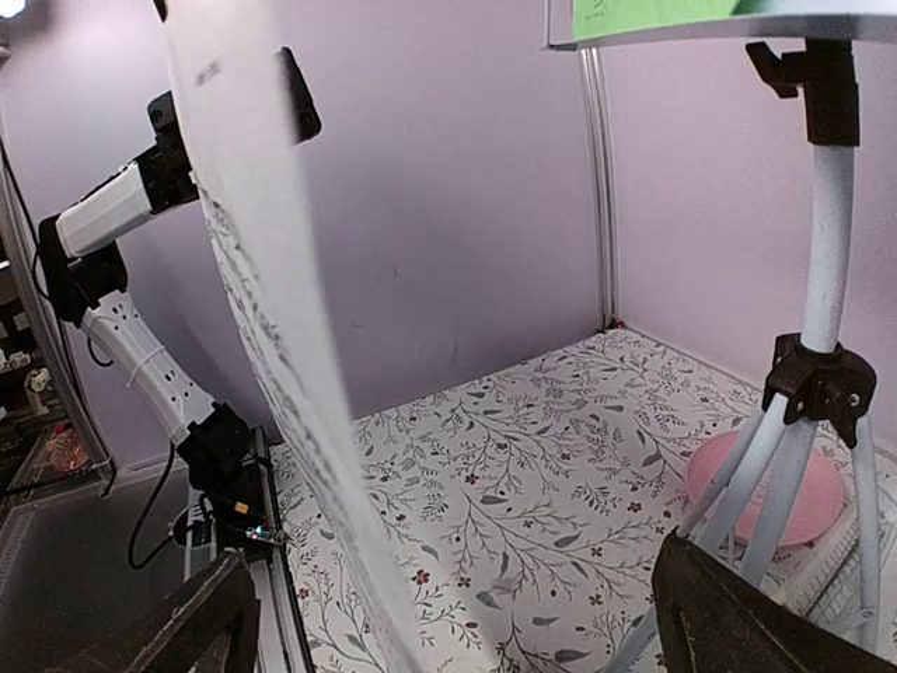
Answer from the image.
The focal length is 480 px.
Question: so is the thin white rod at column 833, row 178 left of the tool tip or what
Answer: no

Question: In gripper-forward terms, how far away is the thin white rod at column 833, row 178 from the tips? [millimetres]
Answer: 94

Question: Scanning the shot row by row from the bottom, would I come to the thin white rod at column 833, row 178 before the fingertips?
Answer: no

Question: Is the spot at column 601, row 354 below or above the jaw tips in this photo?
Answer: above

